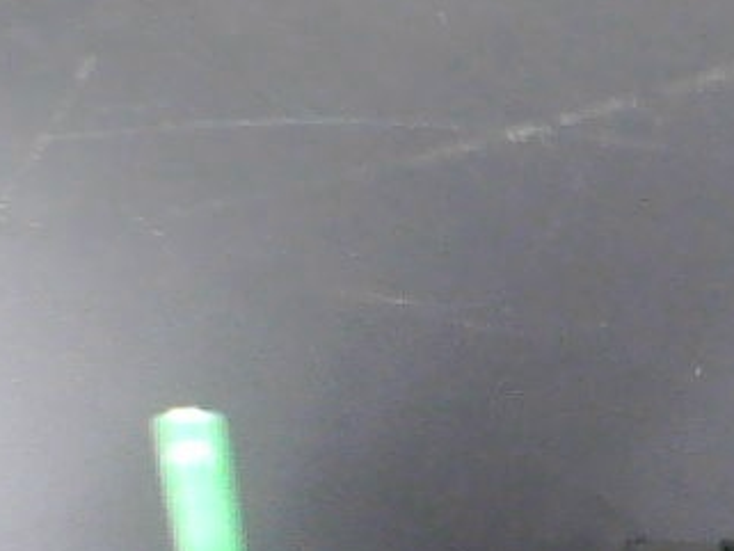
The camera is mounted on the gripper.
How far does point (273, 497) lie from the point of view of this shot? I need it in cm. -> It's roughly 19.8 centimeters from the lens.
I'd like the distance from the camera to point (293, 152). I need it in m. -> Estimated at 0.232 meters.
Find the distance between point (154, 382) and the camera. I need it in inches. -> 8.3 inches or so.
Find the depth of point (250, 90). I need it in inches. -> I'd say 9.5 inches.
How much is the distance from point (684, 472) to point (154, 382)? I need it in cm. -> About 9.6 centimeters.
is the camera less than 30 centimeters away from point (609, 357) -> yes
